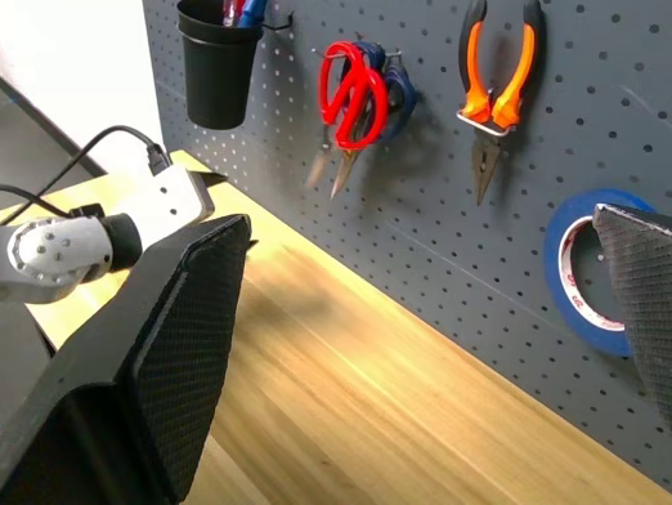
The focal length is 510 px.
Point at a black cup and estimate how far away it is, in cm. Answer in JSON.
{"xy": [220, 53], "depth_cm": 47.9}
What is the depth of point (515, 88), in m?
0.37
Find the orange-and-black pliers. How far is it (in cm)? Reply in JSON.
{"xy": [492, 119], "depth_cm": 38.4}
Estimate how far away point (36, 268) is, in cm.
35.9
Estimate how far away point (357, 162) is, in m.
0.55
